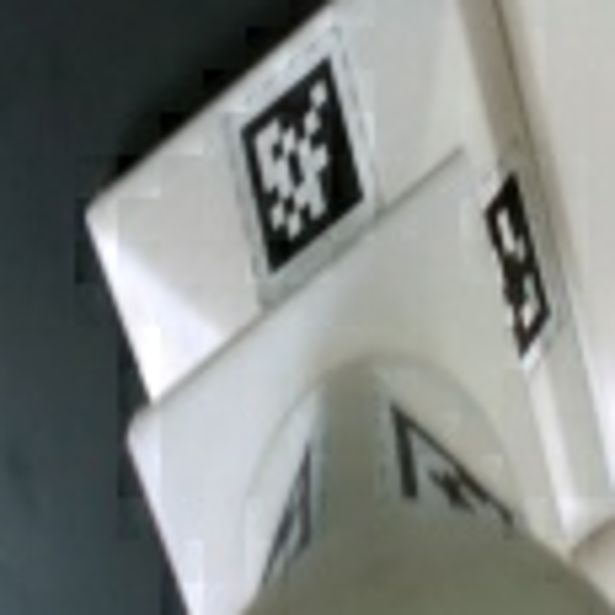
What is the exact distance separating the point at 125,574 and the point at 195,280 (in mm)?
51

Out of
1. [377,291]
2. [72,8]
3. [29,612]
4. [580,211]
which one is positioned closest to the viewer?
[377,291]

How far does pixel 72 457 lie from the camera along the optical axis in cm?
19.7

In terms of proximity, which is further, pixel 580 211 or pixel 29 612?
pixel 29 612

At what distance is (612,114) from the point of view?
15.0 cm

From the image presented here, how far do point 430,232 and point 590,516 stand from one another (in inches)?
3.26

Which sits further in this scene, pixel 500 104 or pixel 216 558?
pixel 500 104

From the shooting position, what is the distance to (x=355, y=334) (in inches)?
4.97

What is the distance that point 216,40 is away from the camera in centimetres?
18.2

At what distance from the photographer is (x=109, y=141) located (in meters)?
0.186

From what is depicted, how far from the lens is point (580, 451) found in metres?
0.181

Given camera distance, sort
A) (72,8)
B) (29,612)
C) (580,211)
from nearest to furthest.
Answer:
(580,211), (72,8), (29,612)

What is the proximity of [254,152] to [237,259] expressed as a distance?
0.50 inches

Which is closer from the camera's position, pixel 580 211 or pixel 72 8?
pixel 580 211

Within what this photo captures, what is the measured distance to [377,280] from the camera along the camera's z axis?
125 mm

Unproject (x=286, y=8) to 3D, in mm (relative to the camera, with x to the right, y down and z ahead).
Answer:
(-4, -35, 180)

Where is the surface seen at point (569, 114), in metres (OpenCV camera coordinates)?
(0.048, -0.020, 0.151)

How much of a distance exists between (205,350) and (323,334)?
51mm

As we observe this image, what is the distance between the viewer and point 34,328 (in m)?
0.193

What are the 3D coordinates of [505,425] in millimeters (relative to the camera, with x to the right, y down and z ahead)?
(31, 10, 128)

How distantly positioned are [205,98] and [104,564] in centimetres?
6.5

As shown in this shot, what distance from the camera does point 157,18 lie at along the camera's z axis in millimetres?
182

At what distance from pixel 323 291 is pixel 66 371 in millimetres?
88
